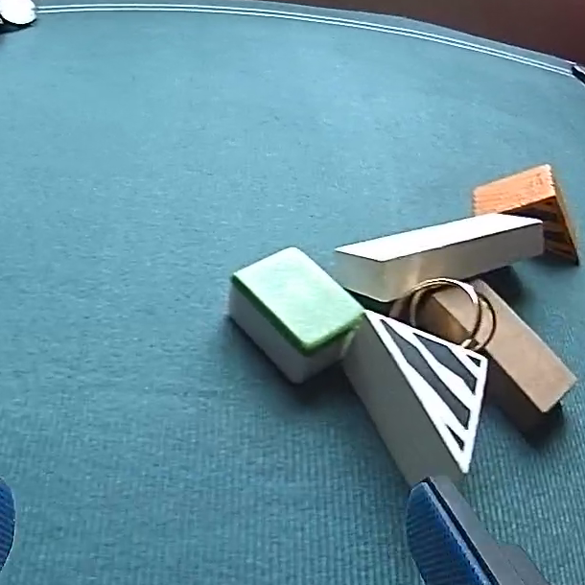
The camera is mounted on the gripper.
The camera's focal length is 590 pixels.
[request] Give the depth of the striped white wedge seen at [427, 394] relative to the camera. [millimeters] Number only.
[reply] 152
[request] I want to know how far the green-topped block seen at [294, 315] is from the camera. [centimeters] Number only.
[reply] 18
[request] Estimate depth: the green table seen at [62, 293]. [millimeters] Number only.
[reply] 210
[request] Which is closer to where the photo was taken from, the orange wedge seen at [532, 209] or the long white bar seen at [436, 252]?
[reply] long white bar
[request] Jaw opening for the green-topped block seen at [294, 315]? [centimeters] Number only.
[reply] 4
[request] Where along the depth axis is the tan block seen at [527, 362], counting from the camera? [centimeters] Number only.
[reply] 18
